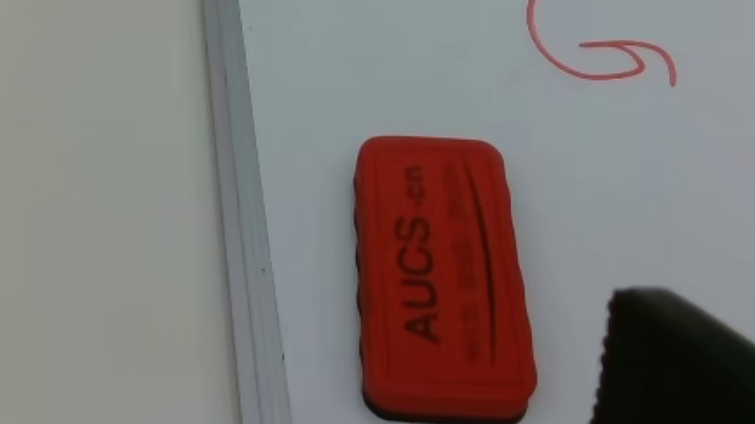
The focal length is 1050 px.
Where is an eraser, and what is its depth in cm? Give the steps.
Position in the image: (443, 274)
Opposite edges: (438, 138), (450, 422)
Size in the image = √((450 - 438)² + (422 - 138)²) = 284 px
Actual size ≈ 10.9 cm
Distance = focal length · actual size / size in the image = 1050 · 10.9 / 284 = 40.3 cm
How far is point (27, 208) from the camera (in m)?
0.424
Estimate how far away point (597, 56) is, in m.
0.478
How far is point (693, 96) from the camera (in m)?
0.463
